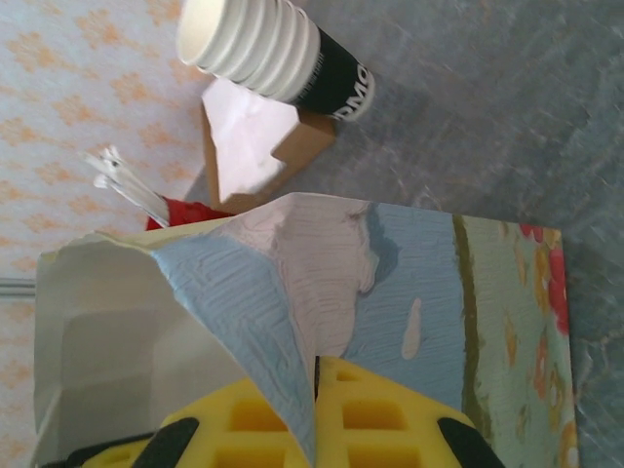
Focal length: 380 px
spatial distance point x=370, y=197 to point x=584, y=112 (centimeters) = 19.6
point x=267, y=92 depth (centimeters) = 35.6
depth order point x=415, y=371 vs point x=566, y=274 - farther = point x=566, y=274
point x=370, y=197 z distance from camera (centimeters) = 40.2
depth at point x=550, y=78 (centimeters) = 28.3
distance camera to point x=584, y=112 (centimeters) = 26.4
camera-to-point x=180, y=264 distance (centimeters) = 6.8
